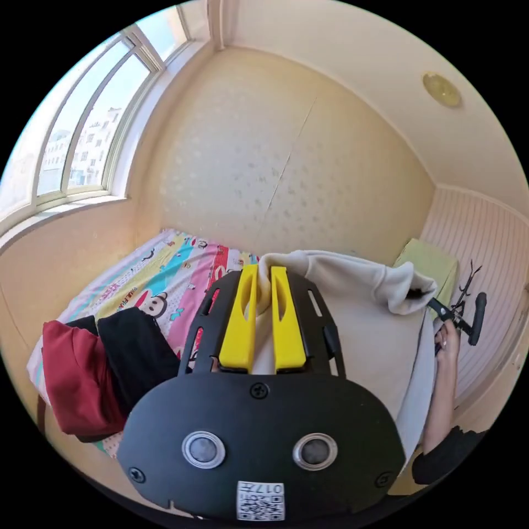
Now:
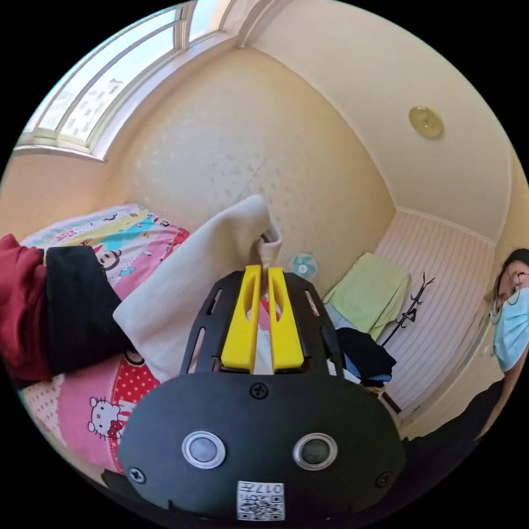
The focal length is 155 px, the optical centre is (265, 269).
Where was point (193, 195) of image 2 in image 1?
[224, 211]
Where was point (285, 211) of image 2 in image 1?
[320, 210]
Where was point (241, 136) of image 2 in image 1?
[257, 140]
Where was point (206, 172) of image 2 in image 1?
[231, 186]
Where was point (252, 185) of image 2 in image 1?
[281, 190]
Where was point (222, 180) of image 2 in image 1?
[250, 190]
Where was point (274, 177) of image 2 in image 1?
[301, 176]
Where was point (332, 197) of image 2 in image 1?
[367, 185]
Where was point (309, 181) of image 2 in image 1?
[340, 172]
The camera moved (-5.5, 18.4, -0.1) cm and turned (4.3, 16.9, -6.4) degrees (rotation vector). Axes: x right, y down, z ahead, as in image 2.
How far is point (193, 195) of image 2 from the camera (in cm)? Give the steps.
Same point in image 1: (224, 211)
Lens distortion: too large to triangulate
Depth ≈ 132.0 cm
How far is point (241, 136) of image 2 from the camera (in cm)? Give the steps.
Same point in image 1: (257, 140)
Lens distortion: too large to triangulate
Depth ≈ 121.6 cm
